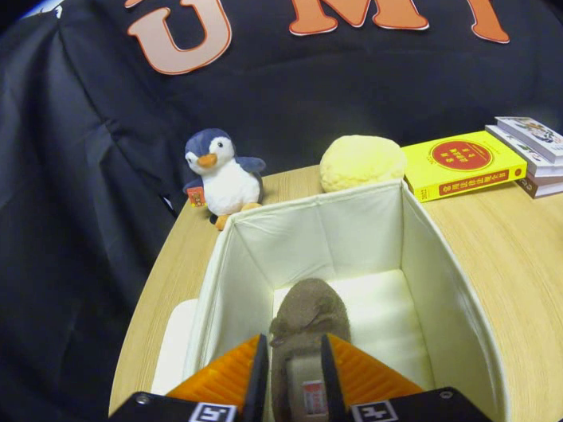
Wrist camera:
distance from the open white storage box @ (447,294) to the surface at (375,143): 35 cm
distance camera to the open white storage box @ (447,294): 17 cm
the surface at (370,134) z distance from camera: 66 cm
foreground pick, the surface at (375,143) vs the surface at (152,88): the surface at (375,143)
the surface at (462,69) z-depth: 48 cm
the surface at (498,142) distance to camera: 42 cm
